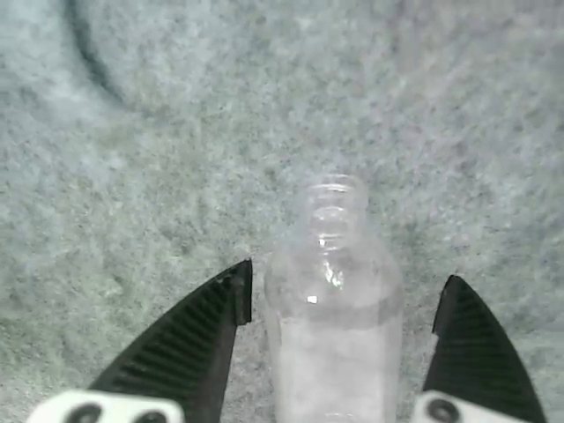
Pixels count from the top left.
Operator: How far away does point column 475, row 202 sit from the point where this was shot, in centimetres? Answer in a sentence.
Robot: From where the picture was taken, point column 475, row 202 is about 13.6 centimeters away.
Operator: Which sits closer to the camera, point column 321, row 248 or point column 463, row 401, in this frame? Answer in a sentence.
Robot: Of the two, point column 321, row 248 and point column 463, row 401, the one nearest the camera is point column 463, row 401.
Operator: distance camera point column 72, row 60
Measure in centimetres. Answer in a sentence.
Robot: Point column 72, row 60 is at a depth of 12.7 centimeters.
Operator: Verify: point column 191, row 44 has smaller depth from the camera than point column 33, row 249.
Robot: yes
Operator: Length of the straight line joining point column 33, row 249 and point column 72, row 60, in centimetres? Answer in a sentence.
Robot: The distance separating point column 33, row 249 and point column 72, row 60 is roughly 8.0 centimeters.
